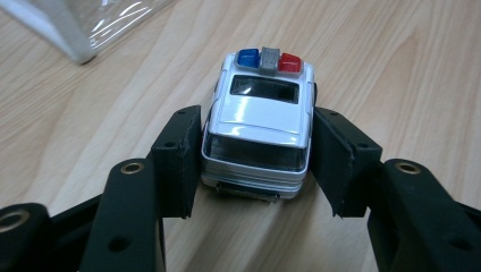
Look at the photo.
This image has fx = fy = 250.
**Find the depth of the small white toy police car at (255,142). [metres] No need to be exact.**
0.08

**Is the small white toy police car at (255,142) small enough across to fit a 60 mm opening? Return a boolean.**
true

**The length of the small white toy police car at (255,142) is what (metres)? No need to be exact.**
0.06

